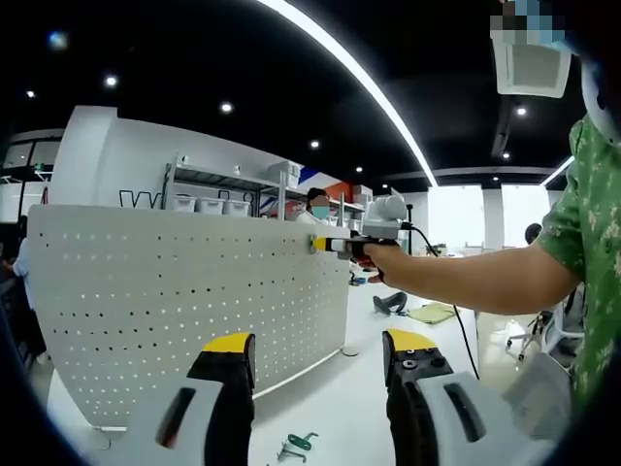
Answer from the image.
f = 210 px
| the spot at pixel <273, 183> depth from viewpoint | 8.8 ft |
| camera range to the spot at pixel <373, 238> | 1.1 ft |
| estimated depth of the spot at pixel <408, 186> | 17.4 ft |
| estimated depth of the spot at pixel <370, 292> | 4.1 ft |
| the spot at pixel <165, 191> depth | 6.6 ft |
